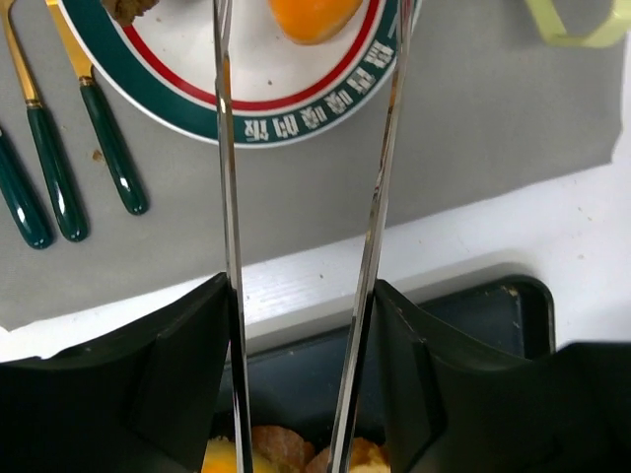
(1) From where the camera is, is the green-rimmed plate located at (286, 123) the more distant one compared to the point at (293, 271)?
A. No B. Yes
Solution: A.
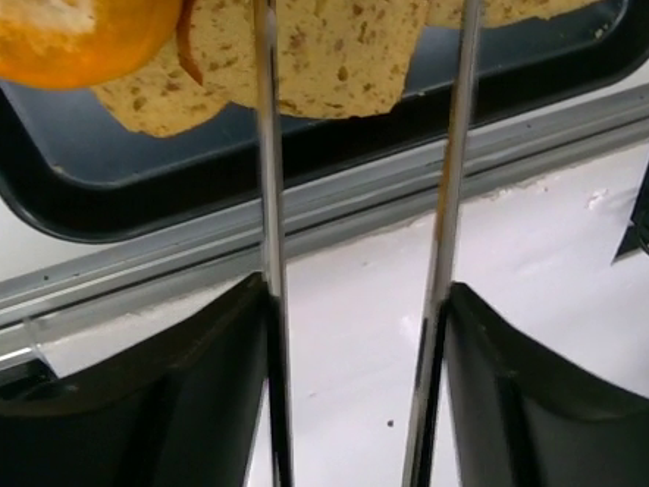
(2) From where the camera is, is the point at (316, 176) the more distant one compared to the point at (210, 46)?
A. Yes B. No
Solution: A.
